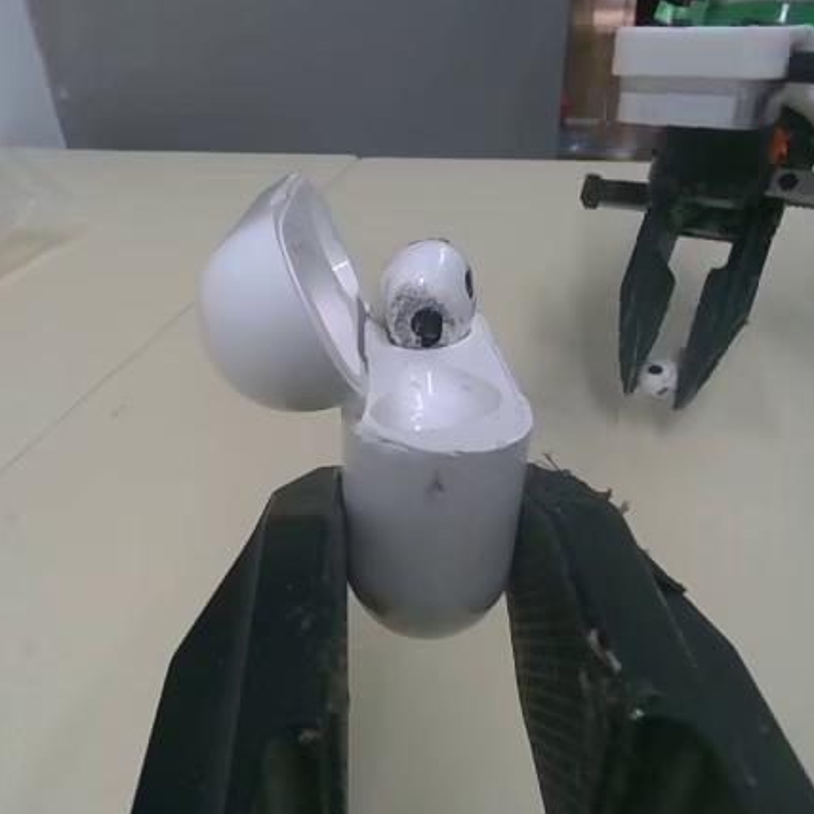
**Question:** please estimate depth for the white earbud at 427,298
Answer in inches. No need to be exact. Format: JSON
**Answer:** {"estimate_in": 3}

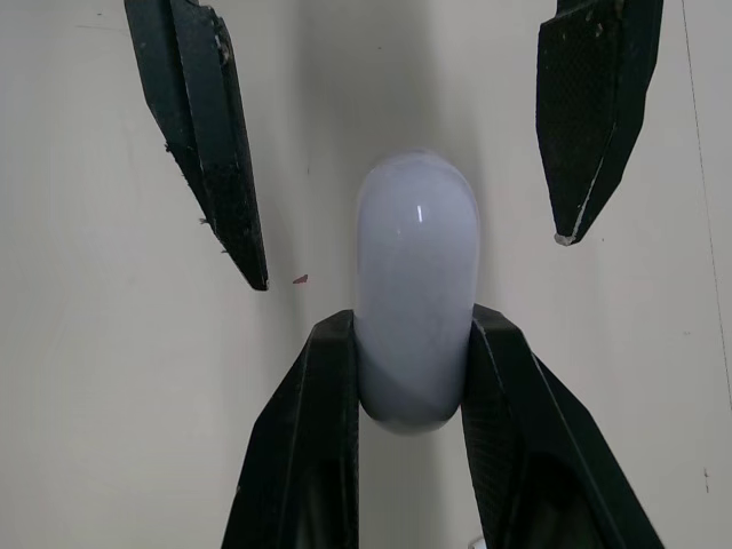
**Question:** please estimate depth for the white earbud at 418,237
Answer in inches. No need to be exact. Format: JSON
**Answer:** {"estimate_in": 3}

